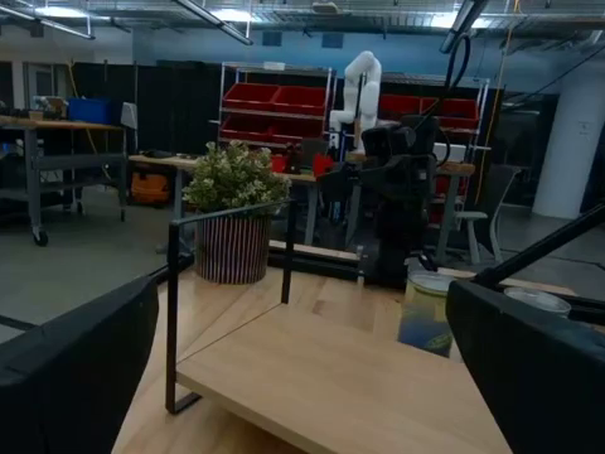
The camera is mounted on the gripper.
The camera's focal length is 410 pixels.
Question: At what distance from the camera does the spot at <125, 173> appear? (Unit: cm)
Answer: Around 381.4 cm.

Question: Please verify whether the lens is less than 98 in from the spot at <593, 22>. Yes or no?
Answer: No.

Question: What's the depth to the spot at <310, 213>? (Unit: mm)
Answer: Around 3495 mm.

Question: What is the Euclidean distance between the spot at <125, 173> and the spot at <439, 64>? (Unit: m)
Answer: Around 3.630 m.

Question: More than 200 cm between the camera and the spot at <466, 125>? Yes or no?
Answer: Yes.

